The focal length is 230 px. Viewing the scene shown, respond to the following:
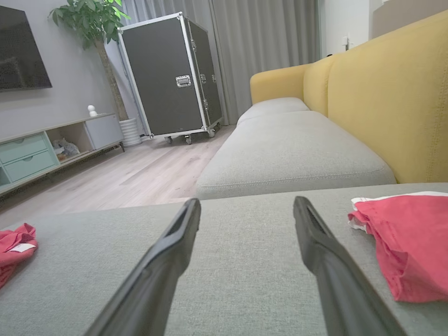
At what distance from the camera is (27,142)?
6.490 feet

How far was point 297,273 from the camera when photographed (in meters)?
0.231

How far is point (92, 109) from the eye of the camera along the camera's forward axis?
288.9 cm

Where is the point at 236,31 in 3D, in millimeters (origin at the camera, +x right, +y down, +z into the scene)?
(177, -1875, 3302)

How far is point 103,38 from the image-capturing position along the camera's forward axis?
309.6 cm

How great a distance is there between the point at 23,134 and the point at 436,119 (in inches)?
99.09

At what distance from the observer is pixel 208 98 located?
2883 mm

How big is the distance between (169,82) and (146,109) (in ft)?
1.346

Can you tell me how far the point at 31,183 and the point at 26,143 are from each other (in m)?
0.637

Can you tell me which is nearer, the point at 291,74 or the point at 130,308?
the point at 130,308

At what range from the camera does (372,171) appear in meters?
0.562

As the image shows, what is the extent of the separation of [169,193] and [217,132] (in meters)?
1.830

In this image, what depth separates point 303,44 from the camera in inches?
124.92

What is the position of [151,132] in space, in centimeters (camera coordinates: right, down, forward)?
(-85.6, -42.2, 283.8)

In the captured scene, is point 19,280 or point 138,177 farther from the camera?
point 138,177

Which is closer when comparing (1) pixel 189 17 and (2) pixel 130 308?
(2) pixel 130 308

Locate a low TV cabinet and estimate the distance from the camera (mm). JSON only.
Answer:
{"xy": [24, 153], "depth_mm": 1944}

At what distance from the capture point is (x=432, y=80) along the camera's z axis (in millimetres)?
445
